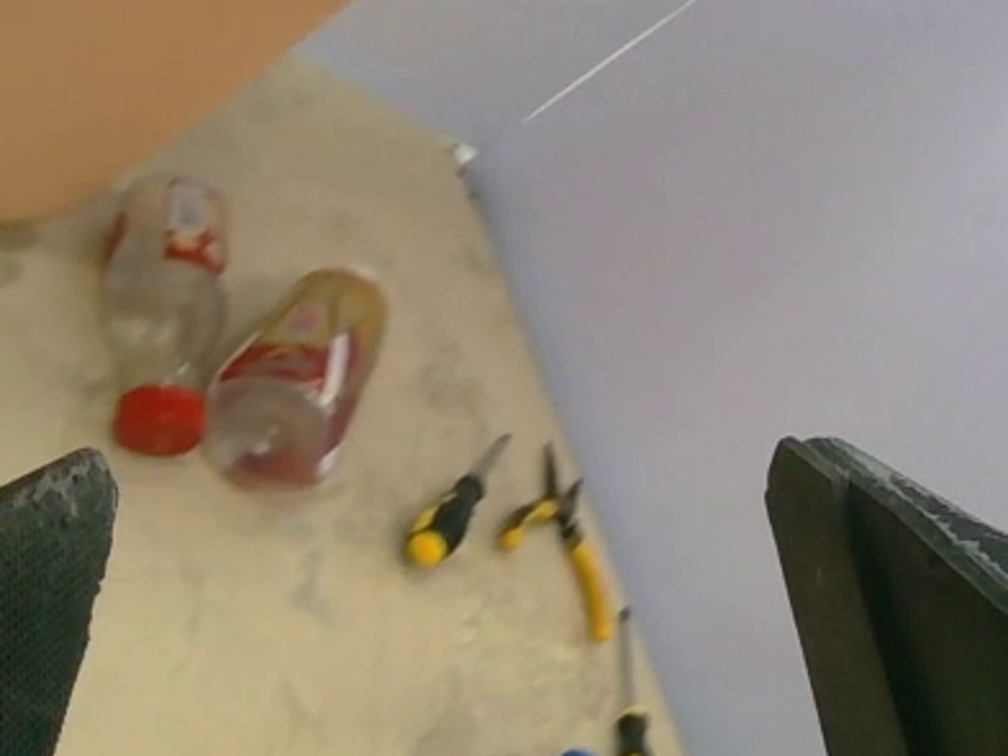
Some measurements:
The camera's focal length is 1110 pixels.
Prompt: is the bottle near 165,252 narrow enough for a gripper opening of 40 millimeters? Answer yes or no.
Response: no

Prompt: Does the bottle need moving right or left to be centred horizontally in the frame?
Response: right

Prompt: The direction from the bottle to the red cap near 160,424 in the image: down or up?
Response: down

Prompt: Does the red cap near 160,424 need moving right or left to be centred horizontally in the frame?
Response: right

